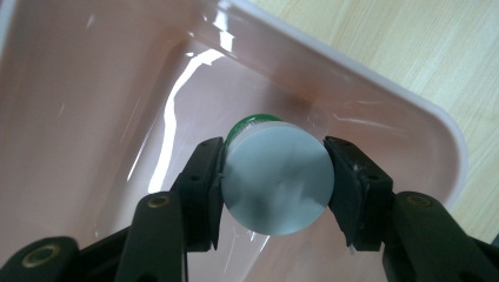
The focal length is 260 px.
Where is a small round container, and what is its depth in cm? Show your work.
Location: (278, 183)
Edge pixels: (223, 170), (334, 180)
Size in pixels = √((334 − 223)² + (180 − 170)²) = 111 px
Actual size ≈ 3.9 cm
Depth = focal length × actual size ÷ size in pixels = 260 × 3.9 ÷ 111 = 9.1 cm
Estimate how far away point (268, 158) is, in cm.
8.7
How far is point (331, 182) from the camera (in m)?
0.090
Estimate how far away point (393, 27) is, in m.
0.199
